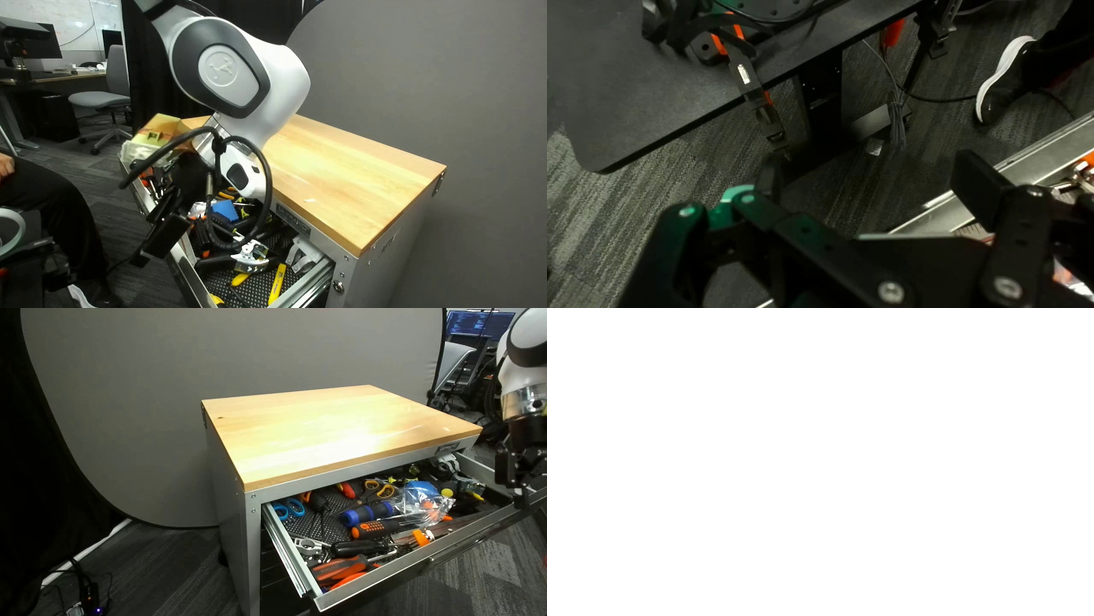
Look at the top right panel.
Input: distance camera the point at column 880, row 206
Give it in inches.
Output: 40.3 in from the camera.
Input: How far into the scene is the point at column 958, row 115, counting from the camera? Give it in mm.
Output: About 1095 mm from the camera.
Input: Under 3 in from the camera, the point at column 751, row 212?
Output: No.
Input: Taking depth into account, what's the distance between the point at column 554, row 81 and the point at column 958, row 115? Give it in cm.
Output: I'd say 107.8 cm.
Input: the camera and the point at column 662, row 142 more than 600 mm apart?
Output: No.
